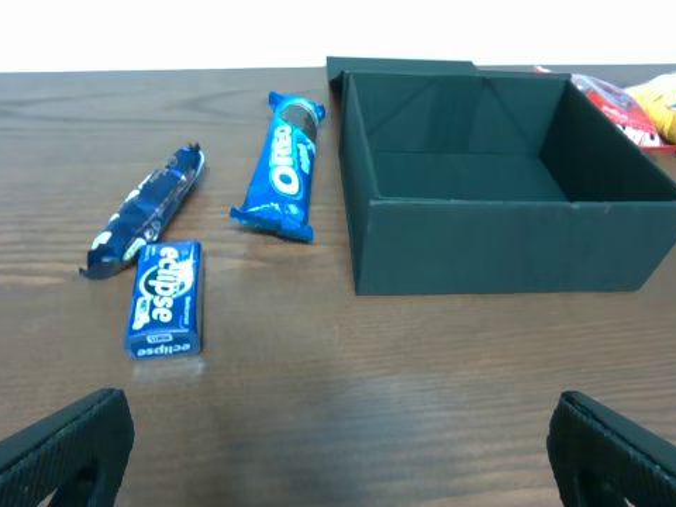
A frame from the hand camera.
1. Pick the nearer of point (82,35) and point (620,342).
Point (620,342) is the nearer one.
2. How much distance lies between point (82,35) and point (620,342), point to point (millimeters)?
Roughly 633 mm in a straight line.
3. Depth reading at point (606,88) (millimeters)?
Point (606,88) sits about 502 mm away.
